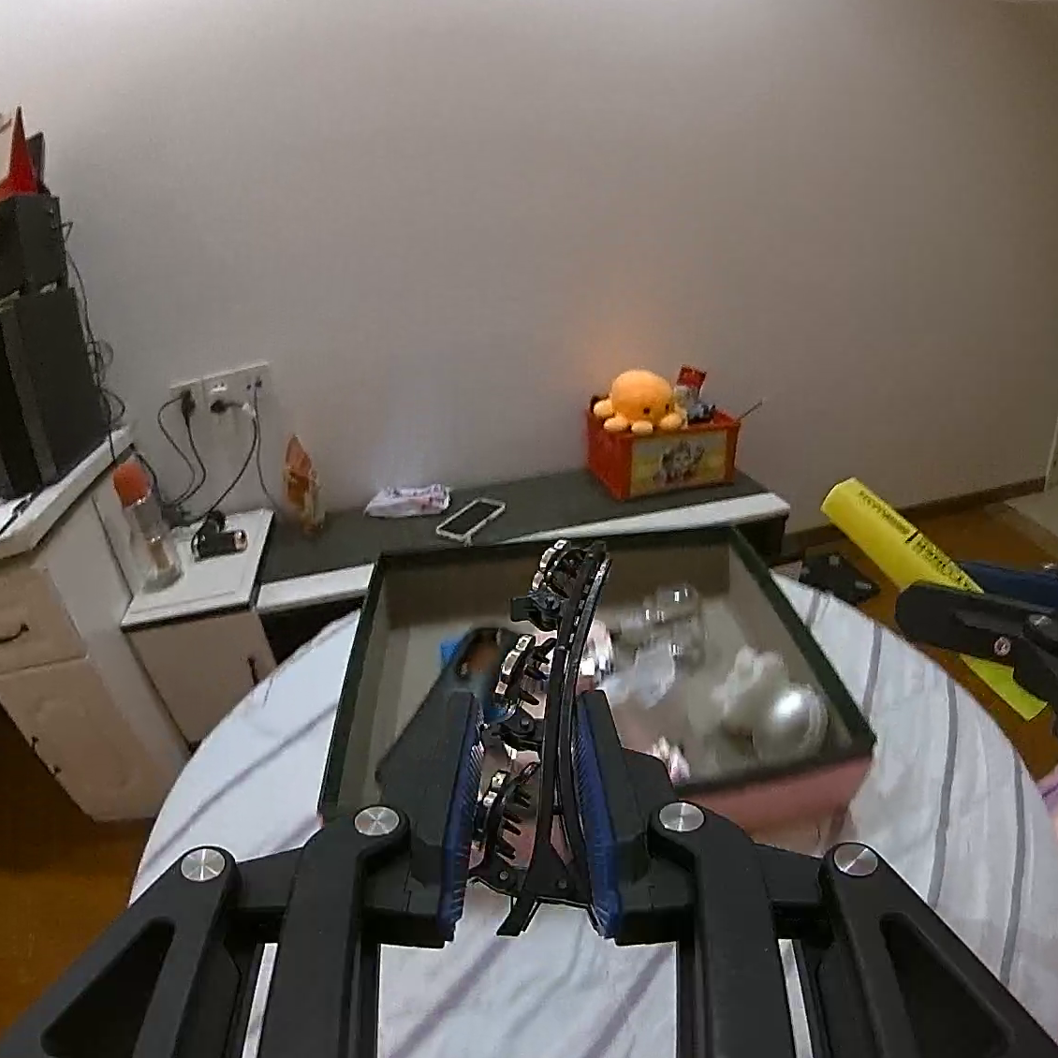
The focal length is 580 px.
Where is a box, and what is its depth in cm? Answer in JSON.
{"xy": [698, 453], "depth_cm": 128.4}
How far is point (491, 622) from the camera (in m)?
0.440
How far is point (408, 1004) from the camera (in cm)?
20.0
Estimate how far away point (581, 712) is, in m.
0.109
